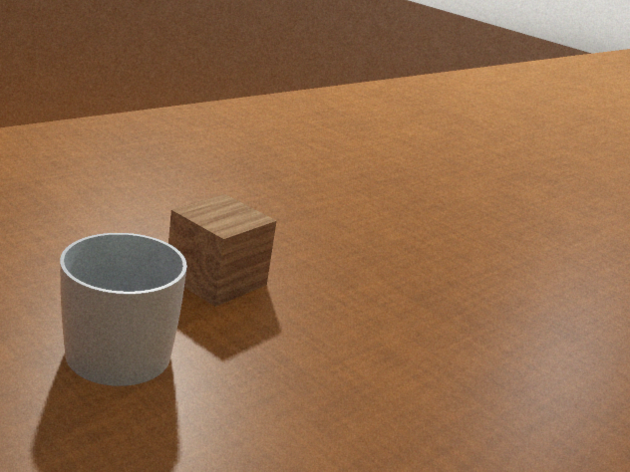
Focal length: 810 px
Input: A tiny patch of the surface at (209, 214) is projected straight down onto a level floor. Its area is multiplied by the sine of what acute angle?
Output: approximately 90°
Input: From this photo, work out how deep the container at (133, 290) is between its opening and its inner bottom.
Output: approximately 4 centimetres
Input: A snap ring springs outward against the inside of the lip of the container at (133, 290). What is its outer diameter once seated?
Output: approximately 4 centimetres
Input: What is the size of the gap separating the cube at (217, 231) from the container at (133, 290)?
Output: approximately 3 centimetres
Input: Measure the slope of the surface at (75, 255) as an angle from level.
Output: approximately 89°
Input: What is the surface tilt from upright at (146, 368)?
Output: approximately 6°
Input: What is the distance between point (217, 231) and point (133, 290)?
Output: approximately 4 centimetres
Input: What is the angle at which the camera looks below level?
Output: approximately 25°
